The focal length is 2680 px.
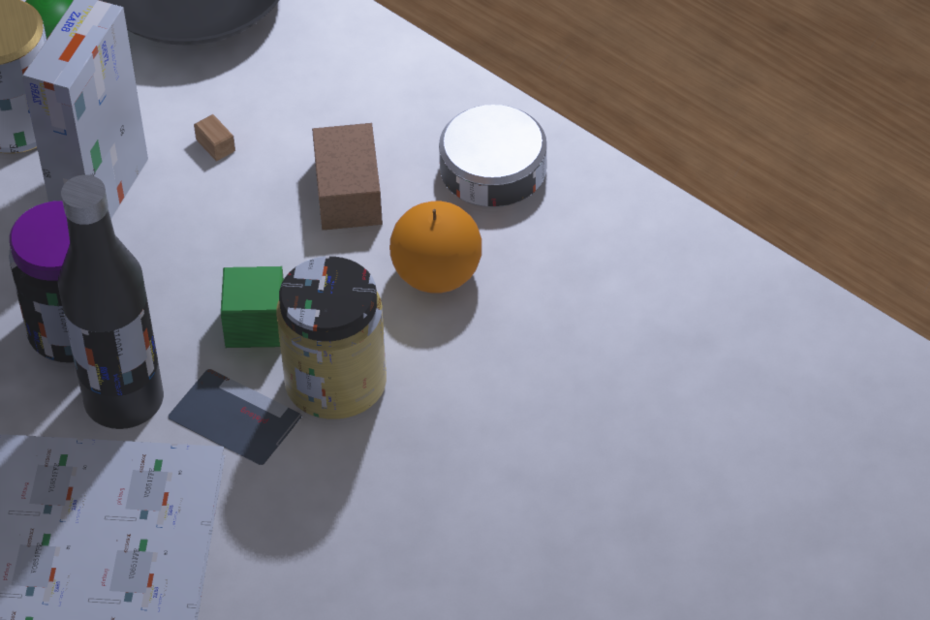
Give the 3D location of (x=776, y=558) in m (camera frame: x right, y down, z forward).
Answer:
(0.220, 0.176, 1.897)

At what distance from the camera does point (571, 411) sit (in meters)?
1.982

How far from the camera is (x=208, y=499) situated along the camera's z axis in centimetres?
192.4

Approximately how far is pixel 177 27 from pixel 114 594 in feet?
1.851

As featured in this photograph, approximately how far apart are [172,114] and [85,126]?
0.576ft

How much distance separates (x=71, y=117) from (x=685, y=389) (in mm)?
498

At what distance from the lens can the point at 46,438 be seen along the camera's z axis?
196.1cm

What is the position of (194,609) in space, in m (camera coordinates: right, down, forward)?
(-0.188, 0.209, 1.865)

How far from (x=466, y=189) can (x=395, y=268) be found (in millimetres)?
102

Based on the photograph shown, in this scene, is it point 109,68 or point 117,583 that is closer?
point 117,583

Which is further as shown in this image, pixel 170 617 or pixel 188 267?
pixel 188 267

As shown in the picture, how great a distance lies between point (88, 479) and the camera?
1.937 metres

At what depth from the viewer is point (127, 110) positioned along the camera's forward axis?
2079 mm

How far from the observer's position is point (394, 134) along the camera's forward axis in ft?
7.088

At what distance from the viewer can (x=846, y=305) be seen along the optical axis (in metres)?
2.040

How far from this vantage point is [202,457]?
1947 mm
